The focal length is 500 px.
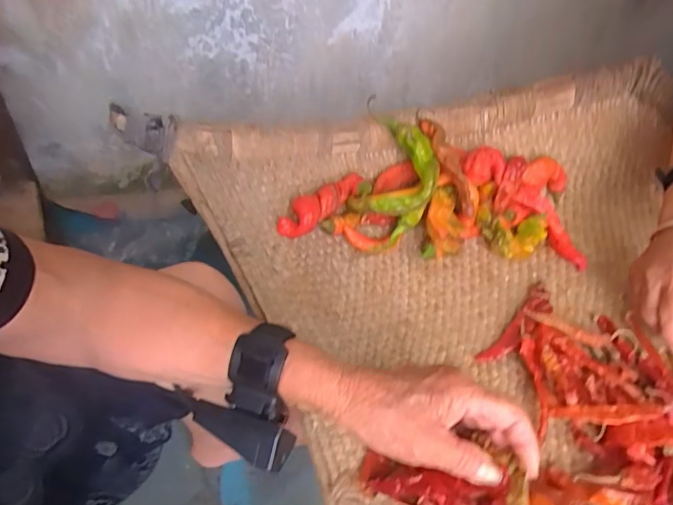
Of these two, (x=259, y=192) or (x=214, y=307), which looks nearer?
(x=214, y=307)

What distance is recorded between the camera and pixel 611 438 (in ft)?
1.374

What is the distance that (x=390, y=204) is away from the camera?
528mm

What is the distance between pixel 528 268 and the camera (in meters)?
0.566

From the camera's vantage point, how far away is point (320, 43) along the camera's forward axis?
0.928 metres

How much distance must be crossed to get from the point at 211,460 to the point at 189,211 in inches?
17.67

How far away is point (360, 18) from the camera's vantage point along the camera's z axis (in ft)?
3.039

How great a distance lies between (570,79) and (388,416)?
1.672ft

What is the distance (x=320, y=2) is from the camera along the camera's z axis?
872mm

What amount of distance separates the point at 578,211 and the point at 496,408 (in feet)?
1.395

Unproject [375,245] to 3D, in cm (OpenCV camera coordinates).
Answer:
(4.3, -0.8, 54.1)

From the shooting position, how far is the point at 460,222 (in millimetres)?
551

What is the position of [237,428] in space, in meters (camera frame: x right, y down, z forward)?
(-0.067, 0.119, 0.334)

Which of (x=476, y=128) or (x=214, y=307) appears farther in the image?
(x=476, y=128)

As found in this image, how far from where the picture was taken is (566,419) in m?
0.440

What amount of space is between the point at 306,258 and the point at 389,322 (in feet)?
0.352

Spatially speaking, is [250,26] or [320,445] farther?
[250,26]

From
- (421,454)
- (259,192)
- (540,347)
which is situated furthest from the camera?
(259,192)

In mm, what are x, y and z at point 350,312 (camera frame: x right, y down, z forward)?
(14, 60, 494)

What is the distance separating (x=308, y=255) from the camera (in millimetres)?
522

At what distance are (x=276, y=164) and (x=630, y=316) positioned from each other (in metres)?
0.410

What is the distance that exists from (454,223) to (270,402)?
311 millimetres

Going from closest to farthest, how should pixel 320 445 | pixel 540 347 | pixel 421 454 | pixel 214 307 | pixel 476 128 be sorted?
pixel 421 454
pixel 214 307
pixel 320 445
pixel 540 347
pixel 476 128
